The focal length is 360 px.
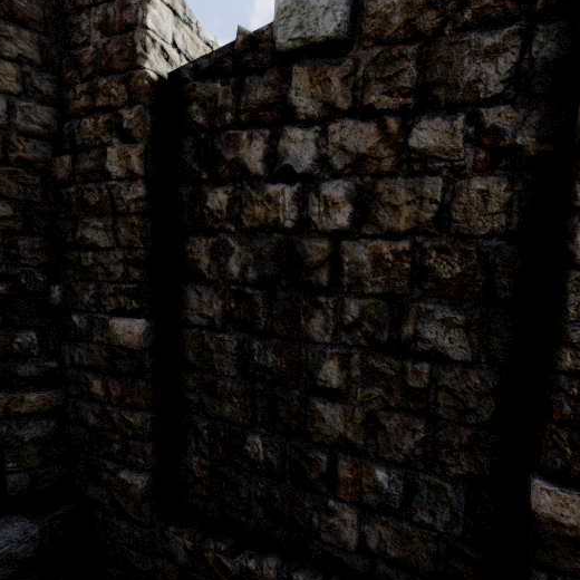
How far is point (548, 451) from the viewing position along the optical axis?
2.16 metres

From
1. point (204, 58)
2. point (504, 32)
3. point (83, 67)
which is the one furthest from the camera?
point (83, 67)

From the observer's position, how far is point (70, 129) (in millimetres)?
3915

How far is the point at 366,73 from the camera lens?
2929 millimetres

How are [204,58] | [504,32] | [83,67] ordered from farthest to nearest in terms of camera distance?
[83,67] → [204,58] → [504,32]

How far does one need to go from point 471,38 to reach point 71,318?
4.48m

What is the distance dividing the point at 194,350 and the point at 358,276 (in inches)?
74.3

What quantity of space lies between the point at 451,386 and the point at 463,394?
104mm

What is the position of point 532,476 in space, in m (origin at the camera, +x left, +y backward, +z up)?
(-1.60, -2.20, -1.23)

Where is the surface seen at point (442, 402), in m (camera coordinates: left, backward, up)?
(-1.22, -2.73, -0.90)

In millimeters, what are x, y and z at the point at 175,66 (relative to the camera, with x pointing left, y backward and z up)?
(1139, -3844, 2234)

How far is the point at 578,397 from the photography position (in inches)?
81.9

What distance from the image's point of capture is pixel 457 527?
2.69m

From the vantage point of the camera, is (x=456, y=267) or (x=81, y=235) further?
(x=81, y=235)

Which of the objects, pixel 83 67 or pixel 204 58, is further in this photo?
pixel 83 67

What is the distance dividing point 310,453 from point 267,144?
284cm

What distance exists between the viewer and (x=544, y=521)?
2.10 m

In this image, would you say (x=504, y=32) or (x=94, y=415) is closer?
(x=504, y=32)

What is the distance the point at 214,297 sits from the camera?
11.8 ft

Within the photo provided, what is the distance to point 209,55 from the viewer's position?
354cm

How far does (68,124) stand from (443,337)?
13.8 ft

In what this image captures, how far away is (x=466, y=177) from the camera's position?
103 inches

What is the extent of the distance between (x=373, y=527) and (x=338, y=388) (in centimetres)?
127
